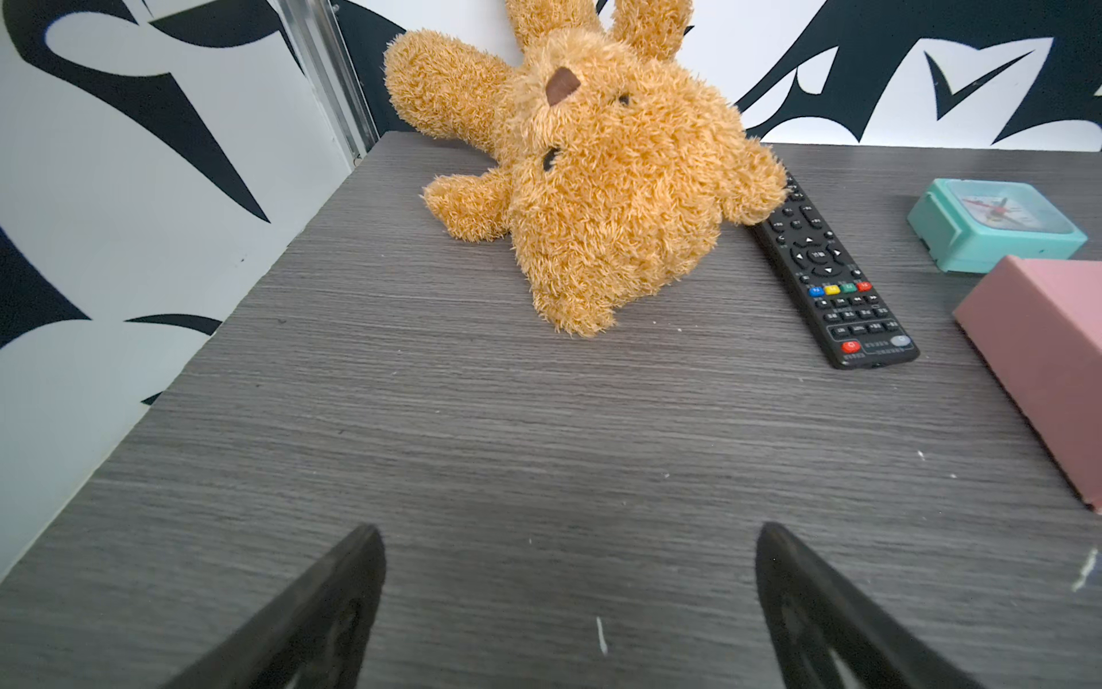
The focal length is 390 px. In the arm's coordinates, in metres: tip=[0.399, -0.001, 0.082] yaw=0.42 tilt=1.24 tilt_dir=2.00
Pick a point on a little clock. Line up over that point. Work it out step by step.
Little clock: pixel (977, 221)
Where the gripper would land: (567, 613)
Offset right in the picture ≈ 0.252 m
Offset up in the picture ≈ 0.175 m
Picture right, in the arm's axes = (cos(yaw), sin(yaw)) = (cos(0.42), sin(0.42)) = (0.913, 0.408)
Picture up, in the arm's axes = (-sin(yaw), cos(yaw)) = (-0.408, 0.913)
Move = offset right × picture right + offset up × picture up = 0.252 × (0.913, 0.408) + 0.175 × (-0.408, 0.913) = (0.159, 0.263) m
Target = tip + move = (0.399, -0.001) + (0.159, 0.263) = (0.558, 0.262) m
Distance to move = √(0.159² + 0.263²) = 0.307 m
Lined up before moving (within 0.02 m)? 0.307 ≥ 0.02, so no
